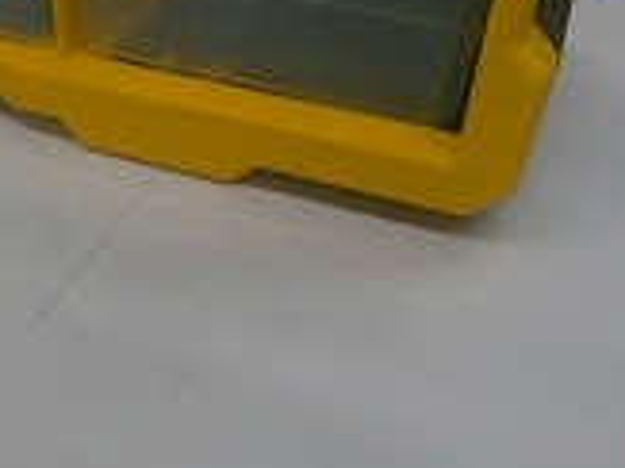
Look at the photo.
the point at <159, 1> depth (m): 0.234
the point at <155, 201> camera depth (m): 0.237
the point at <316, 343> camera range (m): 0.200
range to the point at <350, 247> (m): 0.229
